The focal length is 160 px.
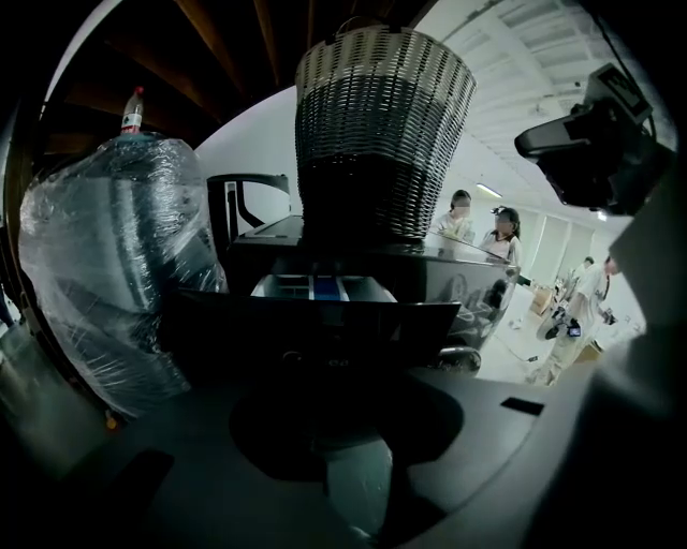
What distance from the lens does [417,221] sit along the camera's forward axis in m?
0.291

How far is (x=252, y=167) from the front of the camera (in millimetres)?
1186

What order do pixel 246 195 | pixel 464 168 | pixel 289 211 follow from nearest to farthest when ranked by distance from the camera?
1. pixel 246 195
2. pixel 289 211
3. pixel 464 168

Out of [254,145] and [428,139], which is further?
[254,145]

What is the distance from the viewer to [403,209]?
27.4 cm

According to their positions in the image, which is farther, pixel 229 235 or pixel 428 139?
pixel 229 235

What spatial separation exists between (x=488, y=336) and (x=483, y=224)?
6.319 meters

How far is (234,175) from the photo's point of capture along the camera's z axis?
802mm

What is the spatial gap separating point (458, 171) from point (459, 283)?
5120mm

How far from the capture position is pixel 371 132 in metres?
0.213

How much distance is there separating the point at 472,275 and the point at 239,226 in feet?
3.739

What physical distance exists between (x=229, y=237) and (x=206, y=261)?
47.2cm

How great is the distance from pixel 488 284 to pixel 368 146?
1.081 ft

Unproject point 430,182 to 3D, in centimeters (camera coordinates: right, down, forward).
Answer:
(17.7, -18.6, 27.5)

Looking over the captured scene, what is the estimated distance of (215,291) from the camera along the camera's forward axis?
0.544 m

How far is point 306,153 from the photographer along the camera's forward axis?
28.1cm

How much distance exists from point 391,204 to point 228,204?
3.304 ft

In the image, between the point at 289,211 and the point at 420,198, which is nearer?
the point at 420,198

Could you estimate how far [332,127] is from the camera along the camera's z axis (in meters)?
0.223

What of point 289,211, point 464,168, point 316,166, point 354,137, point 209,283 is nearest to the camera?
point 354,137

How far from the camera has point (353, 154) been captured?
0.235 m

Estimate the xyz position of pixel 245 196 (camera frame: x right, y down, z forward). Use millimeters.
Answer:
(-596, -483, 852)

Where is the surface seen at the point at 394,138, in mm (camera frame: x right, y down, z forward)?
(86, -228, 216)
